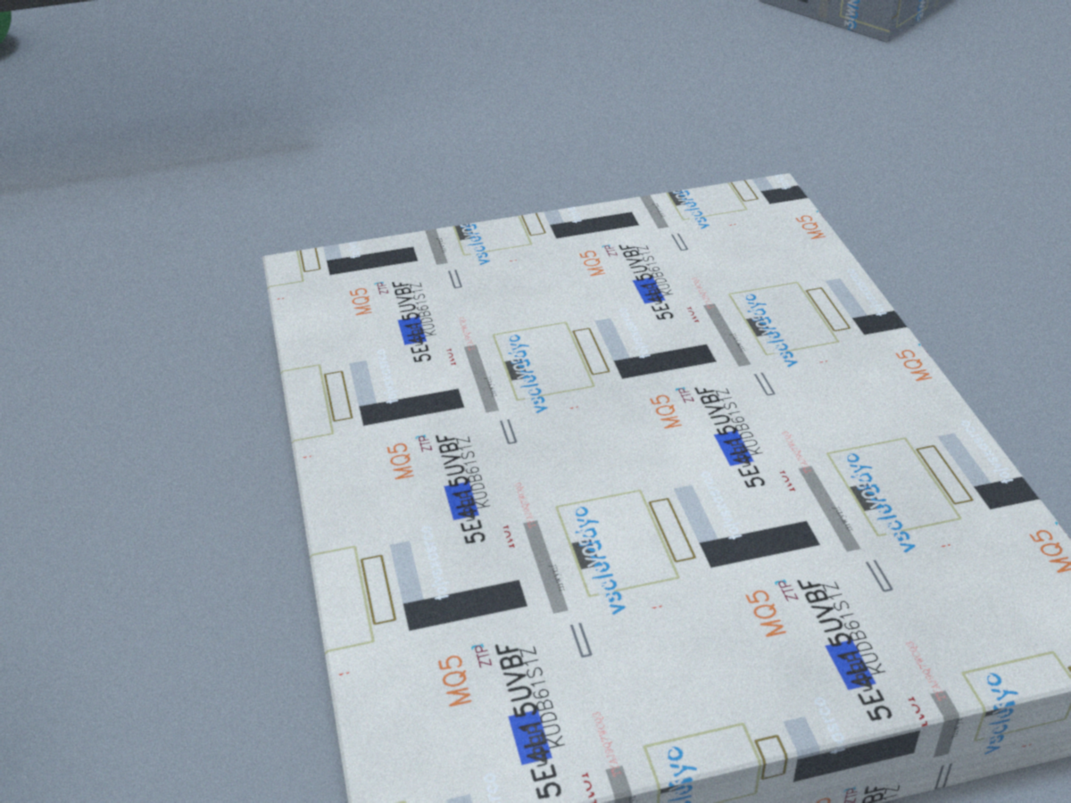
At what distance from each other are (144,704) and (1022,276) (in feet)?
1.055

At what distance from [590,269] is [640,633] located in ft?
0.483

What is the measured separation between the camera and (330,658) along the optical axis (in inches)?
11.84

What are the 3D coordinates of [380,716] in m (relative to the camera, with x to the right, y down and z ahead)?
(-0.034, 0.070, 0.288)

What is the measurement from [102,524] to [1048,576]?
0.842ft

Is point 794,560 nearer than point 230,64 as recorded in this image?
Yes

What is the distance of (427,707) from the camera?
0.290 metres

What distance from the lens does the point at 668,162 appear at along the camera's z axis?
0.521 meters

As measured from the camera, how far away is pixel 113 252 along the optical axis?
0.482 m

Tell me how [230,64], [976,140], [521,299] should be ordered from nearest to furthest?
1. [521,299]
2. [976,140]
3. [230,64]

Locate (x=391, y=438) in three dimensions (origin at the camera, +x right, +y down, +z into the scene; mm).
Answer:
(-40, 10, 357)

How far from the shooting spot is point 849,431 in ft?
1.164

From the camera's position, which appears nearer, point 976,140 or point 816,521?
point 816,521

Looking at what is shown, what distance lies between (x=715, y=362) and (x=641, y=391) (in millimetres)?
25

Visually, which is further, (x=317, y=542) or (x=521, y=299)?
(x=521, y=299)

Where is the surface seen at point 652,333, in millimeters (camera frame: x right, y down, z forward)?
(35, -20, 390)

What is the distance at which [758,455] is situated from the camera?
349 millimetres

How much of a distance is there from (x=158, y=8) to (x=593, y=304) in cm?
35.8

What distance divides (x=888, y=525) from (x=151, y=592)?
197mm

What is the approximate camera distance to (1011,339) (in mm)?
430

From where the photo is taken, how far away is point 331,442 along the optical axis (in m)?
0.357

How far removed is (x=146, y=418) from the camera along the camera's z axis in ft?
1.348

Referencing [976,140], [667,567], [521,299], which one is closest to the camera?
[667,567]
